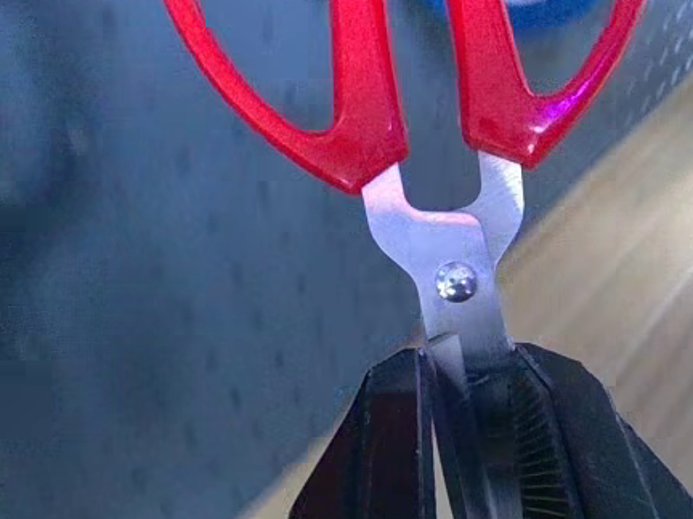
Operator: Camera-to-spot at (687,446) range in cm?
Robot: 25.1
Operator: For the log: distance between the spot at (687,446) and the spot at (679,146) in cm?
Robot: 23.9
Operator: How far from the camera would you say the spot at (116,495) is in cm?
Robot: 26.3
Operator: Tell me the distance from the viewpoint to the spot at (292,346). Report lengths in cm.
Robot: 30.3
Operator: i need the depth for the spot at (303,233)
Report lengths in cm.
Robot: 28.6
